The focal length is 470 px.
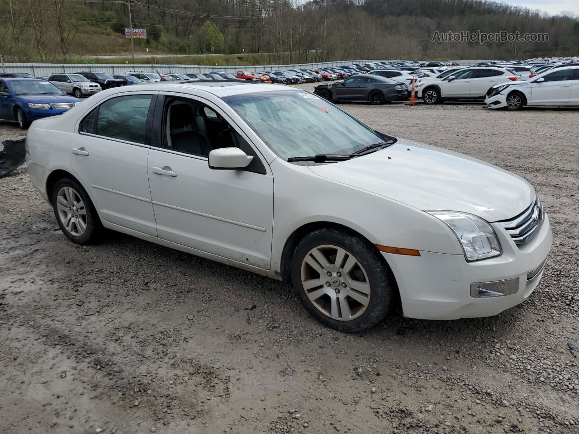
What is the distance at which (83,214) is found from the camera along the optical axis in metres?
4.62

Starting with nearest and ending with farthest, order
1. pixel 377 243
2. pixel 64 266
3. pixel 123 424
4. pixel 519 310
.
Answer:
pixel 123 424 < pixel 377 243 < pixel 519 310 < pixel 64 266

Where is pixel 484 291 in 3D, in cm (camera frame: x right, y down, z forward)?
(116, 44, 277)

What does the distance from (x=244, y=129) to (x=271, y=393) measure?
1838 millimetres

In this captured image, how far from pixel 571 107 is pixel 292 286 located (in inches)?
685

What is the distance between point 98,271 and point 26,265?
2.45ft

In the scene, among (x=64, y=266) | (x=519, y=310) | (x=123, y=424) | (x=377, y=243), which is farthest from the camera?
(x=64, y=266)

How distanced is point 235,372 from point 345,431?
30.6 inches

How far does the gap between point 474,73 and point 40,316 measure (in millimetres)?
20063

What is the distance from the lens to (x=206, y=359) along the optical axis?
295 centimetres

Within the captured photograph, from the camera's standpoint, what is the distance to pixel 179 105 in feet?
13.0

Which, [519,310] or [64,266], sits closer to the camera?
[519,310]

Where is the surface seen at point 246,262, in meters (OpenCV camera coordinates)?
(-0.32, 0.34, 3.50)

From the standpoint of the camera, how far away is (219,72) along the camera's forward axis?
54250 millimetres

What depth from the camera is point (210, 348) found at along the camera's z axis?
10.0 feet

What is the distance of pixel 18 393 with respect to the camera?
8.71ft

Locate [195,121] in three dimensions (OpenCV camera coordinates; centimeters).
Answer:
(-80, -82, 399)

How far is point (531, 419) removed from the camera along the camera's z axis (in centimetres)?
239

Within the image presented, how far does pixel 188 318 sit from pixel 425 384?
1.71 m

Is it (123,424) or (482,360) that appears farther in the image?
(482,360)

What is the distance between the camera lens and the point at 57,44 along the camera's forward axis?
5991 cm

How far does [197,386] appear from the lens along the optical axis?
106 inches

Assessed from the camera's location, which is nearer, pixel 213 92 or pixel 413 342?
pixel 413 342
